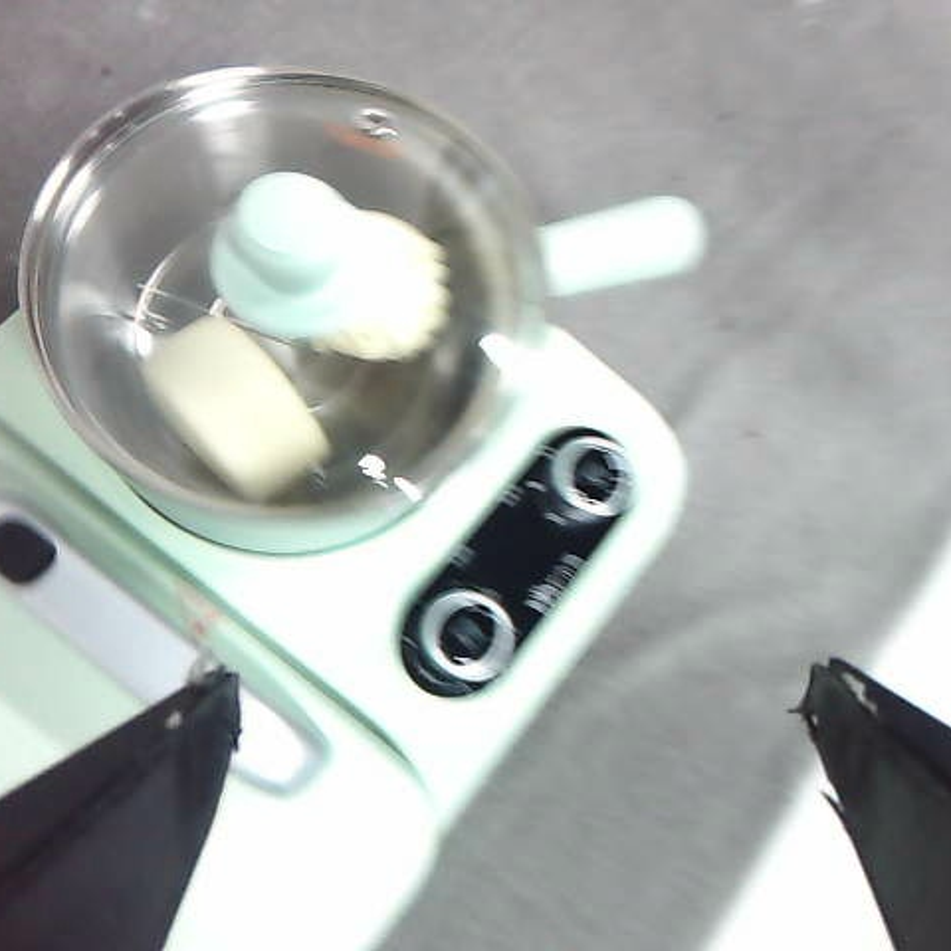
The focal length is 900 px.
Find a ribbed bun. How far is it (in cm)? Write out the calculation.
Location: (399, 296)
Edge pixels: (368, 360), (419, 233)
Apparent size = sqrt((419 - 368)**2 + (360 - 233)**2) = 137 px
True size ~ 5.2 cm
Distance = focal length * true size / apparent size = 900 * 5.2 / 137 = 34.2 cm
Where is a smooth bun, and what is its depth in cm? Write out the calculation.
Location: (238, 407)
Edge pixels: (176, 333), (292, 481)
Apparent size = sqrt((292 - 176)**2 + (481 - 333)**2) = 188 px
True size ~ 6.4 cm
Distance = focal length * true size / apparent size = 900 * 6.4 / 188 = 30.6 cm
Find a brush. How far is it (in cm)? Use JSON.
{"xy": [278, 298], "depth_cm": 26.1}
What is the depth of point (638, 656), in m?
0.437
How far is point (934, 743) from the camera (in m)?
0.095
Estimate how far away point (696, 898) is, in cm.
41.8
